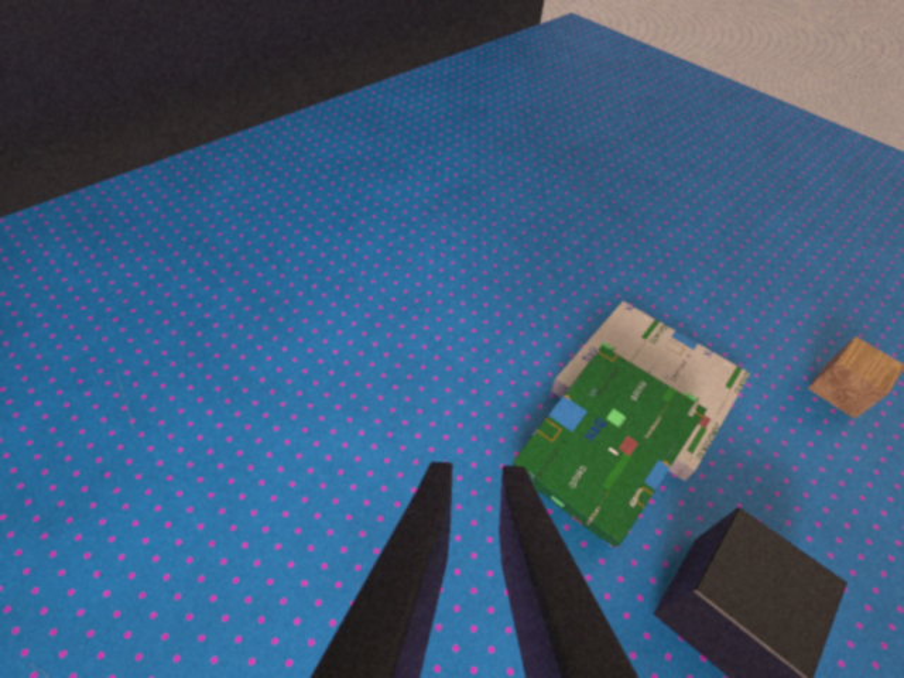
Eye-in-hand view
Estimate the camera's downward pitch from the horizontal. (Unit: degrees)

About 51°.

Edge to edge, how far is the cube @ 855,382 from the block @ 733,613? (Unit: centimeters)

About 14.7 cm.

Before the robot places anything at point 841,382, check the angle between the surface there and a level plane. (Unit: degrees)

About 90°.

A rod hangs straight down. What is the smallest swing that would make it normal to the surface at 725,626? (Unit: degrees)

About 89°.

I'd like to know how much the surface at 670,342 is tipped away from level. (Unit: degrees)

About 0°.

